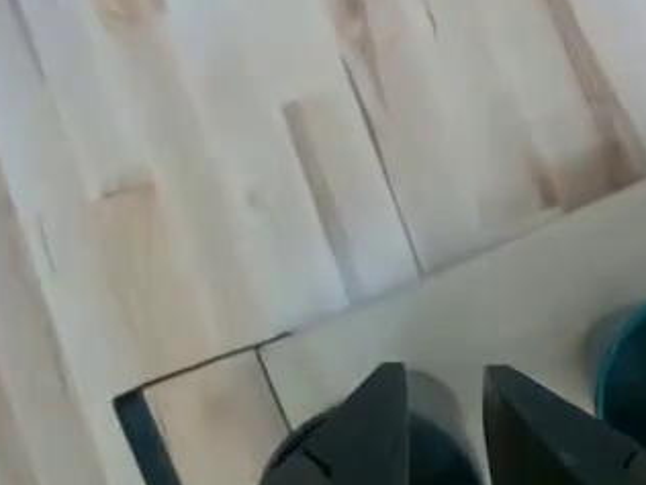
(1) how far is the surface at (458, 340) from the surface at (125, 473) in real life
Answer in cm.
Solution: 22.3 centimetres
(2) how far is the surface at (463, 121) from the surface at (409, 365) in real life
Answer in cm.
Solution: 14.3 centimetres
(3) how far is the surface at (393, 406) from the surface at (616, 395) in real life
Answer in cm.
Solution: 27.2 centimetres
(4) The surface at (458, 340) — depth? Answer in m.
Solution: 0.334 metres
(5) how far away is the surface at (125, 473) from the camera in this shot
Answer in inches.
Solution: 16.2 inches
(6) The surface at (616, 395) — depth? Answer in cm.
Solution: 31.4 centimetres
